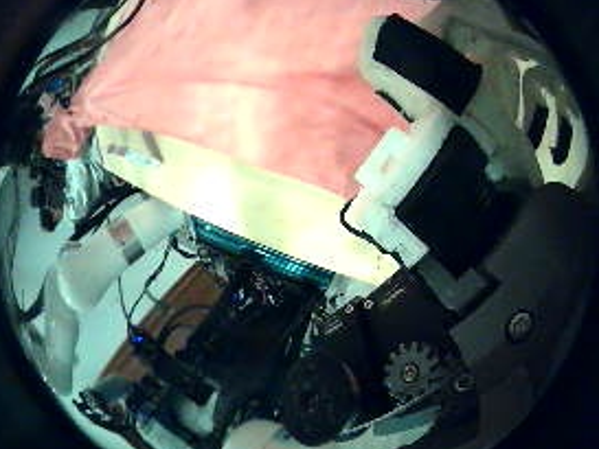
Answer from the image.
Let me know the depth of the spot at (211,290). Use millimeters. Approximately 1435 millimeters.
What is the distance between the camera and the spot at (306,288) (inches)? Approximately 12.4 inches.
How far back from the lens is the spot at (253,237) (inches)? Approximately 8.7 inches.
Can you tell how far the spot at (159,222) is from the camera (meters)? Approximately 0.270 meters.
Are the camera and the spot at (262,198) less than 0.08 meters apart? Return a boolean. False
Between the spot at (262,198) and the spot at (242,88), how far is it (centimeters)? Approximately 11.2 centimeters.
